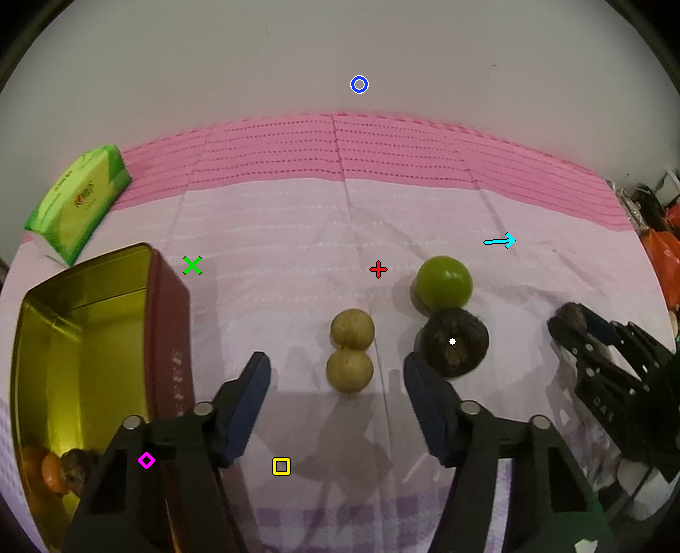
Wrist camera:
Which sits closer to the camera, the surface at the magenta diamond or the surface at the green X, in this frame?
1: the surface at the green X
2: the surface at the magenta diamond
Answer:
2
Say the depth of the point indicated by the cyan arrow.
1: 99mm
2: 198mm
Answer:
2
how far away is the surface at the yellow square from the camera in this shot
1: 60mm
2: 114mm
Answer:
2
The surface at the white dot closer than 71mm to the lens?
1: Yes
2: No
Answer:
2
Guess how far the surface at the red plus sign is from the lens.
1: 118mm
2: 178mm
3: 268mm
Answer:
2
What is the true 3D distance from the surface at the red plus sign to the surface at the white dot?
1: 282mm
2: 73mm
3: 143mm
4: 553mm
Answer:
2
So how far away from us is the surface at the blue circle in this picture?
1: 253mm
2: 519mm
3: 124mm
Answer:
1
